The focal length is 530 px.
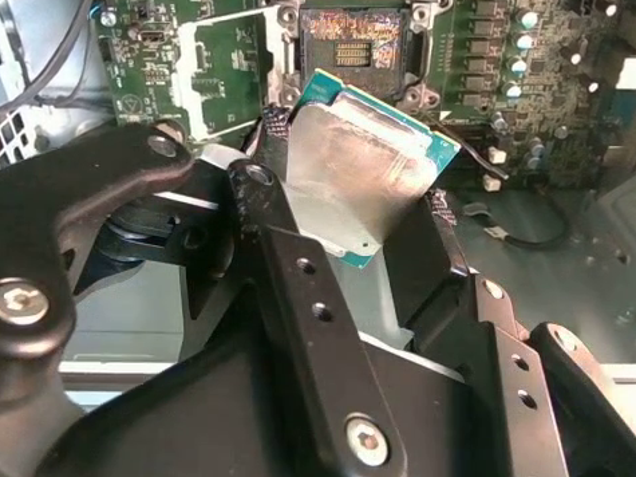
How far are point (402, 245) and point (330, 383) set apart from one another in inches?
3.30

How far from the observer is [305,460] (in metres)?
0.062

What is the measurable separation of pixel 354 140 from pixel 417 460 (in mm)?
85

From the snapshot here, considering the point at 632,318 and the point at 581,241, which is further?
the point at 581,241

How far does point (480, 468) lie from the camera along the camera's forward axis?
0.242 feet

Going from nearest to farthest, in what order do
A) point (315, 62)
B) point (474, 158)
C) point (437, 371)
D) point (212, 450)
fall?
point (212, 450), point (437, 371), point (315, 62), point (474, 158)

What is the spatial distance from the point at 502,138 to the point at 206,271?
0.813 ft

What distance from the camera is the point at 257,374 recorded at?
0.239 ft

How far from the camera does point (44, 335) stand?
6.1cm

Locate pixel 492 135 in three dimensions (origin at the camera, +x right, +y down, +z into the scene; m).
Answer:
(0.104, -0.062, 0.317)

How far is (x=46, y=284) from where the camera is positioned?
6.6 centimetres

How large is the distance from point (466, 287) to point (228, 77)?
8.97 inches

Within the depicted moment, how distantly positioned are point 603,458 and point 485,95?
0.251 metres

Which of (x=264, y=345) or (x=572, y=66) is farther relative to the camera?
(x=572, y=66)

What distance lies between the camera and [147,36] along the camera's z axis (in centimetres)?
28.6

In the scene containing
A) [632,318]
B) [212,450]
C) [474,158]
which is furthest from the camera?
[474,158]

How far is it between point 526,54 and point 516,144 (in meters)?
0.057

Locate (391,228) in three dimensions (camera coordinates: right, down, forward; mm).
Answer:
(21, -3, 153)

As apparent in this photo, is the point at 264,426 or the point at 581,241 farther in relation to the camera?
the point at 581,241

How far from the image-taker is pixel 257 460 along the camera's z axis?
0.063m

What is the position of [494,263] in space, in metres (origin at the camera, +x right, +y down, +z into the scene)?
(0.100, 0.014, 0.303)

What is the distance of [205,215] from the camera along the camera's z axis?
10.7 cm

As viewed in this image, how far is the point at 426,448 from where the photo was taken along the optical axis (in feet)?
0.241
